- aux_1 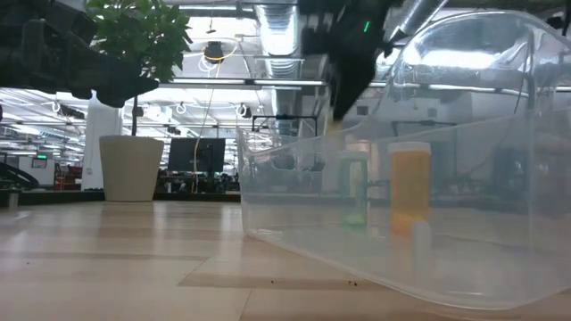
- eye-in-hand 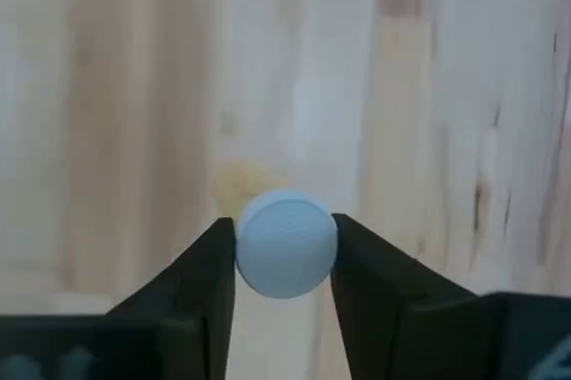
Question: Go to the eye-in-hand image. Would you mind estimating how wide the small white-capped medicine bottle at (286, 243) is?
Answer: The estimated width of the small white-capped medicine bottle at (286, 243) is 2.3 cm.

